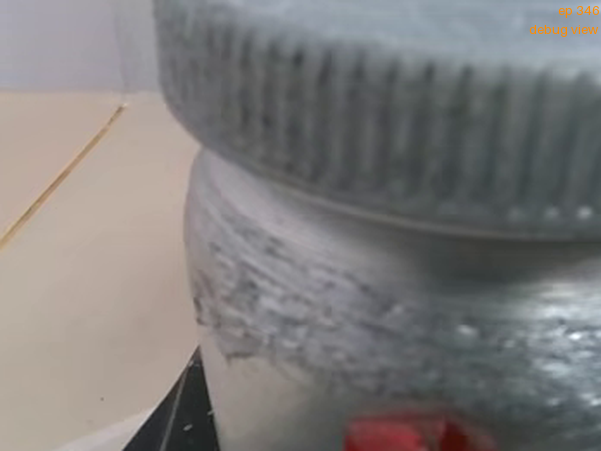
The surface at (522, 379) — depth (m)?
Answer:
The camera is 0.052 m from the surface at (522, 379).
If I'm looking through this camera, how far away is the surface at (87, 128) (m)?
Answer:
About 0.571 m from the camera.
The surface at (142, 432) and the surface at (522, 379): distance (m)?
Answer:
About 0.038 m apart.
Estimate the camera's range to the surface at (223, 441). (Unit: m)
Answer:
The depth is 0.059 m.
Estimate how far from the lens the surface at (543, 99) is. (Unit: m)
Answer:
Depth: 0.045 m.
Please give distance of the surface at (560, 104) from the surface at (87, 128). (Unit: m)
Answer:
Roughly 0.564 m.
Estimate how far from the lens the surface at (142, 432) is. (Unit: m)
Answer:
Somewhere near 0.068 m.
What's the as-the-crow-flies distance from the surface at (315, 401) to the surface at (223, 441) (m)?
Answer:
About 0.011 m, straight-line.
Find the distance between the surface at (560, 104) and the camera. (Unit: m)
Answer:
The depth is 0.045 m.
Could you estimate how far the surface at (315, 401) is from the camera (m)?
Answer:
It's about 0.054 m away.
